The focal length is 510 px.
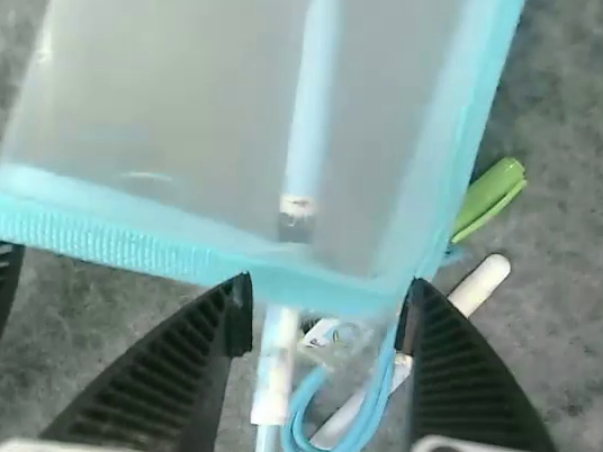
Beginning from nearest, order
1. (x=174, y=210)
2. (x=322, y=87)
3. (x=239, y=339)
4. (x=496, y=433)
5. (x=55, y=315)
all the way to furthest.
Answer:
1. (x=496, y=433)
2. (x=239, y=339)
3. (x=174, y=210)
4. (x=322, y=87)
5. (x=55, y=315)

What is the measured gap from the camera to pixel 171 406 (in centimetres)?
8.9

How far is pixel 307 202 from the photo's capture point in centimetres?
20.2

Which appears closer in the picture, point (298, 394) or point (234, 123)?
point (234, 123)

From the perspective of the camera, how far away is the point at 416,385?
95 millimetres

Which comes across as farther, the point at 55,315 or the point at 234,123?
the point at 55,315

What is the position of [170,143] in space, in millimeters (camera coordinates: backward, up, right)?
(-180, 30, -47)

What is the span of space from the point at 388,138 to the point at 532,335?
0.117 meters

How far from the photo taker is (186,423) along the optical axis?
3.38 inches

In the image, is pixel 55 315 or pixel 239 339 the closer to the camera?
pixel 239 339

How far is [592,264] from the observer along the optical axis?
22.6 centimetres

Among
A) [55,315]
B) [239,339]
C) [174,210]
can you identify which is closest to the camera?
[239,339]

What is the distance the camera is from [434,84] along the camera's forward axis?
0.201 metres

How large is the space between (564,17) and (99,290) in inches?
8.91

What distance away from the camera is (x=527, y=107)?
0.206m

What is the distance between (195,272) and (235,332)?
44 mm

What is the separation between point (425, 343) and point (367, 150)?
0.113 m

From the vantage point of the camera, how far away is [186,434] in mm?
84

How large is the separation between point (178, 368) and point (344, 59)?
5.53 inches

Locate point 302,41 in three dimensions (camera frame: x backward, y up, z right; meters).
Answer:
(-0.193, 0.071, 0.000)

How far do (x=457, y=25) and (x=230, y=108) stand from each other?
0.306ft

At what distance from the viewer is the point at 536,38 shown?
198 mm

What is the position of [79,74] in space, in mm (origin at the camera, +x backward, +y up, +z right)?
(-169, 51, -75)
